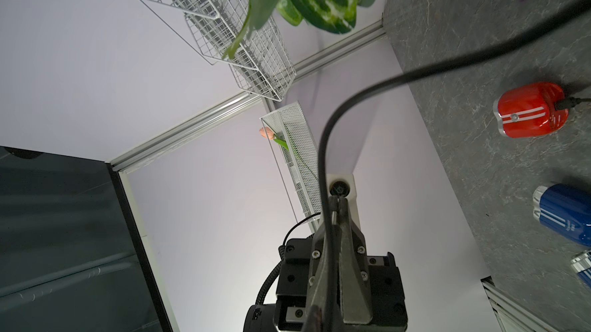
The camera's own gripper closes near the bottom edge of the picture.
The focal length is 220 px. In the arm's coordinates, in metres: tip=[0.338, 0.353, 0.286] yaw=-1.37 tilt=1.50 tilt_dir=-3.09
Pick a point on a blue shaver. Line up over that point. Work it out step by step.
Blue shaver: at (567, 210)
Where the gripper would land: (333, 314)
Gap right in the picture ≈ 0.127 m
Gap up in the picture ≈ -0.158 m (measured parallel to the ground, though from here the point appears above the landing spot)
Picture right, in the arm's axes = (cos(yaw), sin(yaw)) = (cos(-1.37), sin(-1.37)) = (0.199, -0.980)
Picture up, in the arm's axes = (-sin(yaw), cos(yaw)) = (0.980, 0.199)
Move = gap right × picture right + gap up × picture up = 0.127 × (0.199, -0.980) + (-0.158) × (0.980, 0.199) = (-0.130, -0.156) m
Target = tip + move = (0.338, 0.353) + (-0.130, -0.156) = (0.208, 0.197) m
Length of the move = √((-0.130)² + (-0.156)²) = 0.203 m
Already lined up (within 0.02 m)? 0.203 ≥ 0.02, so no
